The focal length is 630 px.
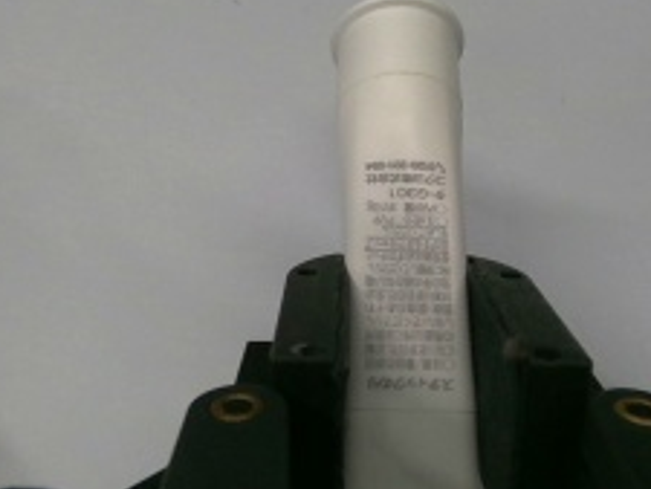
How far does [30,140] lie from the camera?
0.686 feet

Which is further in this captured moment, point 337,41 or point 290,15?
point 290,15

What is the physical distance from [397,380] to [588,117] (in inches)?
5.13

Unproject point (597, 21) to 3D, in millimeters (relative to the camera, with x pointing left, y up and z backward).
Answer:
(-90, 74, -207)

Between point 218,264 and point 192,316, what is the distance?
16 mm

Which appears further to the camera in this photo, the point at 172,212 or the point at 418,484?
the point at 172,212

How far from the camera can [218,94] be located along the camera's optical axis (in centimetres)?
21.0

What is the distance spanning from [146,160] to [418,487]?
14.5 cm

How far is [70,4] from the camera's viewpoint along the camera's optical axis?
0.808 feet

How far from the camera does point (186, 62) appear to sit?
220 millimetres

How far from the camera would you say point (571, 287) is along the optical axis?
0.518 ft

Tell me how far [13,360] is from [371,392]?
0.118 m

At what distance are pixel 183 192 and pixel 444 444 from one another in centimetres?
12.6

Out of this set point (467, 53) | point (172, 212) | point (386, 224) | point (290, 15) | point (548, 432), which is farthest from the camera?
point (290, 15)

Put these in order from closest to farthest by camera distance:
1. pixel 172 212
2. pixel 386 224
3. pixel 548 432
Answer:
pixel 548 432
pixel 386 224
pixel 172 212

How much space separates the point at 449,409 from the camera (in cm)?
8.9

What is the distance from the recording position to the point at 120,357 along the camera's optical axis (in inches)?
6.42

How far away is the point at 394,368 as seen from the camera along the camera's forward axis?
9.2 centimetres

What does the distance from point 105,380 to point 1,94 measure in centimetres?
12.2

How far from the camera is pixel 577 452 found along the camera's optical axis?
2.89 inches

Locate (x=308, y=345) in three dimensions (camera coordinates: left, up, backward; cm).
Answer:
(0.2, -1.3, -7.9)

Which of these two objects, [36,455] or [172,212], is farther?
[172,212]

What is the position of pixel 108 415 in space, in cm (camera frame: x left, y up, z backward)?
(5.4, -4.2, -15.5)
